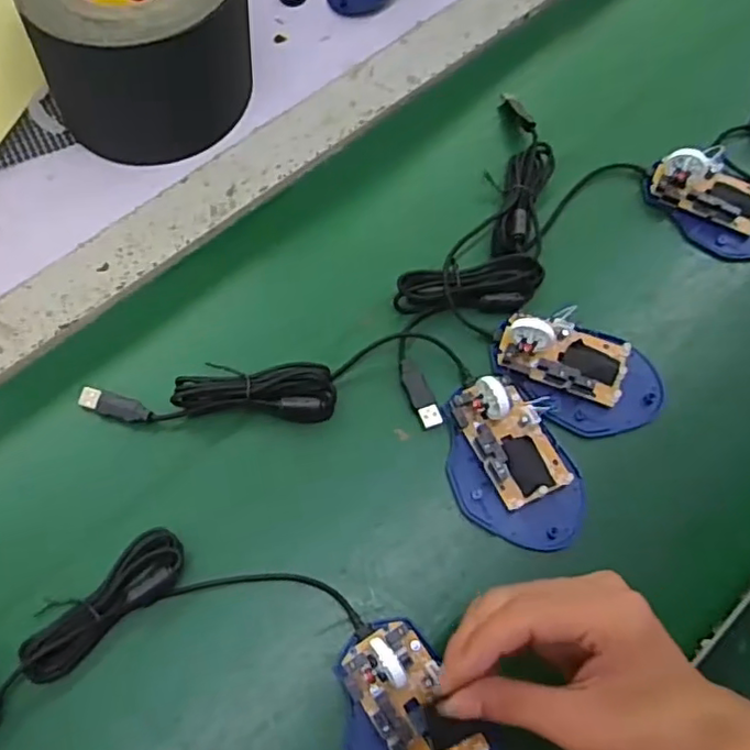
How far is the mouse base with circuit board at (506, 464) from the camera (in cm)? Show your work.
Endpoints: (457, 391), (565, 548)
True span ≈ 11.2 cm
Span in pixels = √((565 - 457)² + (548 - 391)²) = 191 px
Focal length ≈ 650 px
Depth = focal length × true span / span in pixels = 650 × 11.2 / 191 = 38.1 cm
